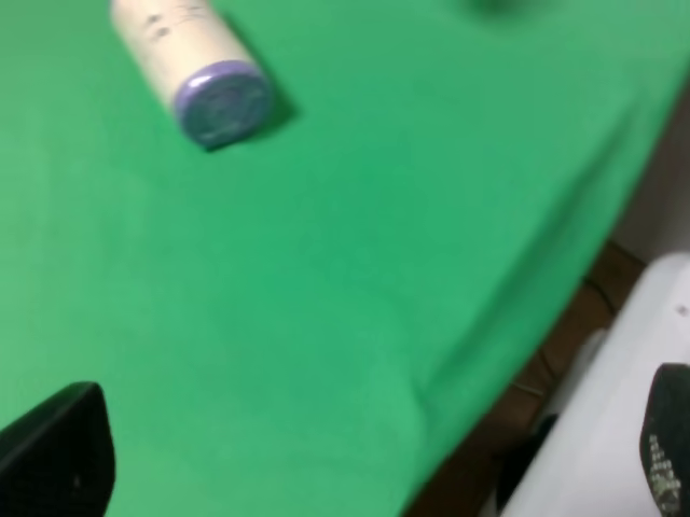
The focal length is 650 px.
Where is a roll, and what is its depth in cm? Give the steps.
Position in the image: (197, 67)
Opposite edges: (152, 87), (230, 31)
Span in pixels = √((230 - 152)² + (87 - 31)²) = 96 px
True span ≈ 6.2 cm
Depth = focal length × true span / span in pixels = 650 × 6.2 / 96 = 42.0 cm
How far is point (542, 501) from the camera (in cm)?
51.5
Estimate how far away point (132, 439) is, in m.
0.343
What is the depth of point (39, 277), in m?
0.387
